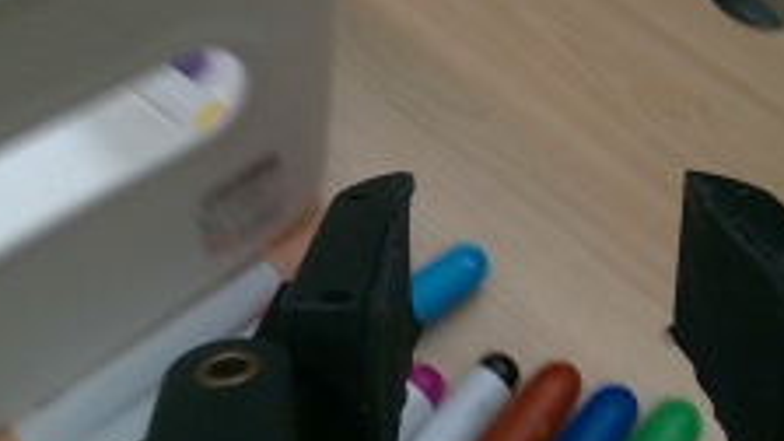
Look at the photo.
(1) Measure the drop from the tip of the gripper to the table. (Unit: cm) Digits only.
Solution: 13.8
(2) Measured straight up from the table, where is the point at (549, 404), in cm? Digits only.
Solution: 1.6
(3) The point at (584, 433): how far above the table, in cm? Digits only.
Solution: 1.6
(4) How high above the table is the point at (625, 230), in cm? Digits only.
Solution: 0.0
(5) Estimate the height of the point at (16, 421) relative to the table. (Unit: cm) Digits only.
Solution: 1.5
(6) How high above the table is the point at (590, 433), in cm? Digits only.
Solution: 1.7
